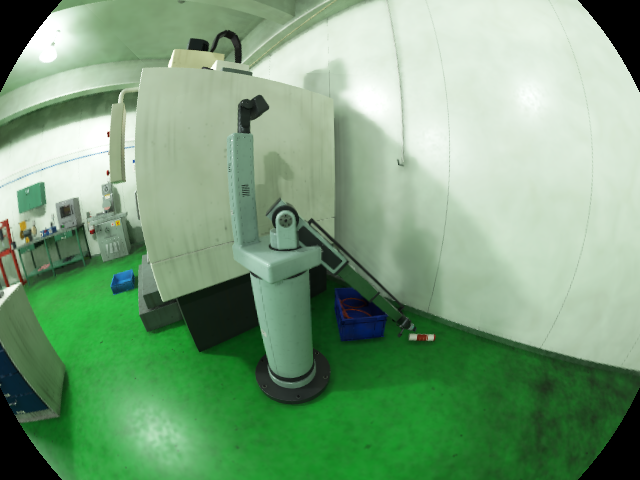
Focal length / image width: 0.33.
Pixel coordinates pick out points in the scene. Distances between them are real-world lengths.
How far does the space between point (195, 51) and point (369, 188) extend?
83.15 inches

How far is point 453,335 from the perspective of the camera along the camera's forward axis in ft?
4.513

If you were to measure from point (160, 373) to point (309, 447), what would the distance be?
3.651ft

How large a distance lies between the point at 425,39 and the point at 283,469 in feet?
9.483

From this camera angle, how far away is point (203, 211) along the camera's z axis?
1068 mm

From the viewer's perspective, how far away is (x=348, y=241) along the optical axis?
83.25 inches

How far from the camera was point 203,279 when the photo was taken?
113.7 centimetres

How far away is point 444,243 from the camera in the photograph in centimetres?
143.3

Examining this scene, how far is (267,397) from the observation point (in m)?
0.982

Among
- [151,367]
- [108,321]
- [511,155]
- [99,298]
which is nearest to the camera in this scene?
[511,155]

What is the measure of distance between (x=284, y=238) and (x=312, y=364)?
79.0 centimetres

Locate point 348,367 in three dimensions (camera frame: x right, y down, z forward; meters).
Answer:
(0.188, 0.843, 1.222)

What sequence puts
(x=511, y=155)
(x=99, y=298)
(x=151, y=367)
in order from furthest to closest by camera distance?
1. (x=99, y=298)
2. (x=151, y=367)
3. (x=511, y=155)

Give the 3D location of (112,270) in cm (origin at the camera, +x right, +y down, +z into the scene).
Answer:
(-359.8, 52.9, 239.7)

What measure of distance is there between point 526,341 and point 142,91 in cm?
302.8

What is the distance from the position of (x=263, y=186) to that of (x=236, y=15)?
3015 millimetres

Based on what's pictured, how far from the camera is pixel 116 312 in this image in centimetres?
147.2

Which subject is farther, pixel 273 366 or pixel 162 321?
pixel 162 321

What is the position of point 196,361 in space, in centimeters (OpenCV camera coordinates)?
(-88.9, 87.5, 117.2)

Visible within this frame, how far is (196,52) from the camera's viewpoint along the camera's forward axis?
114.6 centimetres

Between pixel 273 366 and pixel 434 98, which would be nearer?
pixel 273 366

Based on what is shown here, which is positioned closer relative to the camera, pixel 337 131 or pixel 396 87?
pixel 396 87

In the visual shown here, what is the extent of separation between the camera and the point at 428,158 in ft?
4.484
